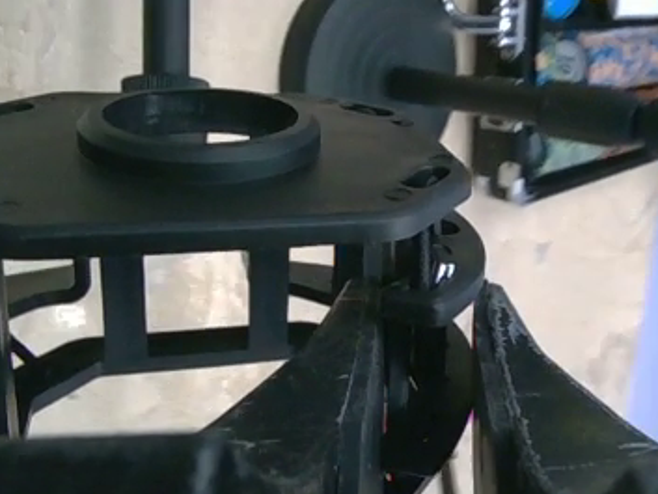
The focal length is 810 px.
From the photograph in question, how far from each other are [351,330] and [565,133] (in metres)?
0.228

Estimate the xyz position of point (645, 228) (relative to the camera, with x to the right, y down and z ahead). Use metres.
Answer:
(0.267, -0.015, 0.653)

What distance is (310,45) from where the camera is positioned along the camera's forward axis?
35.6cm

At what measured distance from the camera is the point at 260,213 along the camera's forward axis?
114 millimetres

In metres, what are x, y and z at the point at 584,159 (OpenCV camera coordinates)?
(0.156, -0.053, 0.476)

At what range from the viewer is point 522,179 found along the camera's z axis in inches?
17.47

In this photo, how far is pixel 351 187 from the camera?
0.408 ft

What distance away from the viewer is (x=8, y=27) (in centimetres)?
28.5

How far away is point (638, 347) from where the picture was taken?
0.699m

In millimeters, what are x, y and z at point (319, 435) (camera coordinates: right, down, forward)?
(-1, 18, 80)

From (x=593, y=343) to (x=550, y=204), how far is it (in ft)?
0.510

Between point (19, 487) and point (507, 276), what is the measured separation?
0.506 m

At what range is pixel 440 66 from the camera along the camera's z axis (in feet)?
1.341

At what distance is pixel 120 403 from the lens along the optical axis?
1.156ft

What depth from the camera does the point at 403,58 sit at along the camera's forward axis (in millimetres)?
388

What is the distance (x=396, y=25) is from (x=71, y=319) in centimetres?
19.4

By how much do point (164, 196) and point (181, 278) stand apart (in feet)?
0.799
